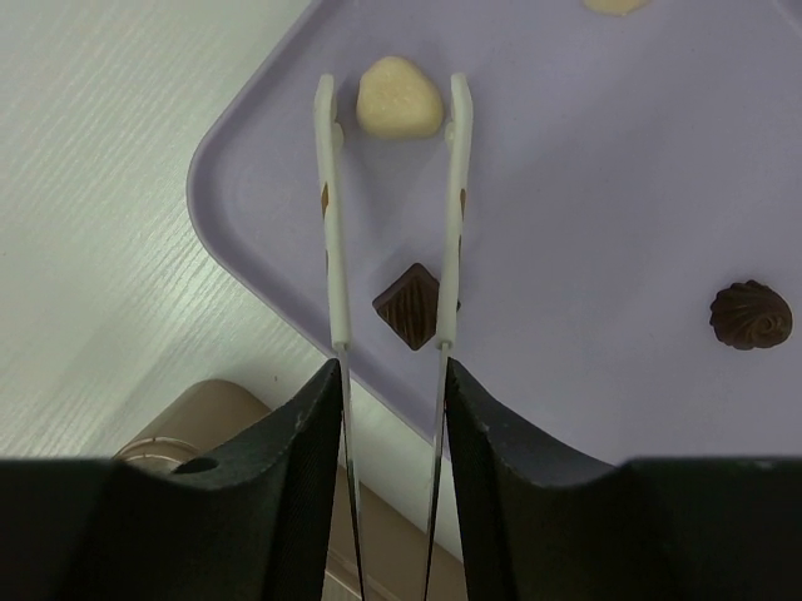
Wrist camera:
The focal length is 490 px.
Can you estimate how wide the dark brown square chocolate at (405, 306) actually is? Measure in cm.
2.4

Is the pale cream heart-shaped chocolate at (399, 103)'s width bigger than 6cm? Yes or no?
no

Give me the direct distance from the lilac tray at (635, 187) to the pale cream heart-shaped chocolate at (399, 103). Measure in cm.
10.1

